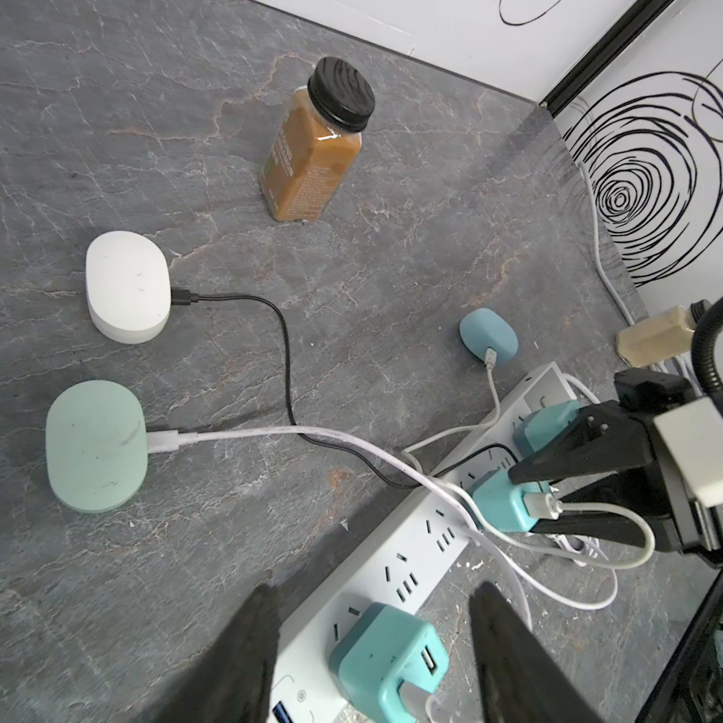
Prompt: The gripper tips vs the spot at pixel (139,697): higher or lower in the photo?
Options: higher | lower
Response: higher

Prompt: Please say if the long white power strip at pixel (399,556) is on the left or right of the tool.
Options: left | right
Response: right

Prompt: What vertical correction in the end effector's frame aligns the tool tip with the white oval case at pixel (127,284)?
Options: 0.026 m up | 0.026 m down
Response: 0.026 m up

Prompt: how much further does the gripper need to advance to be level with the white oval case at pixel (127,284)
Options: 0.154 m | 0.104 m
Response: 0.154 m

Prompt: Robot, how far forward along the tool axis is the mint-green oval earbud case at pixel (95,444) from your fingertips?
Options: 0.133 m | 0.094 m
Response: 0.094 m

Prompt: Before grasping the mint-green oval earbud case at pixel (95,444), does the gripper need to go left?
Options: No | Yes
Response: Yes

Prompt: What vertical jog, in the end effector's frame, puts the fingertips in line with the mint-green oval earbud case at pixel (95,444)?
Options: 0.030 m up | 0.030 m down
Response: 0.030 m down

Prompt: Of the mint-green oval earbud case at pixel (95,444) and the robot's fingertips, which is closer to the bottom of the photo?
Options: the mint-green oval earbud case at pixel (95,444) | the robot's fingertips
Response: the robot's fingertips

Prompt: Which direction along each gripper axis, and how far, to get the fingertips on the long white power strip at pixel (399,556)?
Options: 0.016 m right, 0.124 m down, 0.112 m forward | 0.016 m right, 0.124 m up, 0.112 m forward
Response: 0.016 m right, 0.124 m down, 0.112 m forward

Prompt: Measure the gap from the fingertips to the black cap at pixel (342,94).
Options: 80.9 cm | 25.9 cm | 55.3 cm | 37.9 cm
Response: 25.9 cm

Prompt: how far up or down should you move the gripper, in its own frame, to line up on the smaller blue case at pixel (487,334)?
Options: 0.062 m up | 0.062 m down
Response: 0.062 m down

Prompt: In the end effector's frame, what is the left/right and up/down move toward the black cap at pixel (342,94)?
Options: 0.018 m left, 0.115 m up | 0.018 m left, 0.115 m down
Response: 0.018 m left, 0.115 m up

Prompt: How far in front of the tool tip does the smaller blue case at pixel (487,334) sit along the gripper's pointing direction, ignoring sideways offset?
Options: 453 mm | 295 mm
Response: 295 mm

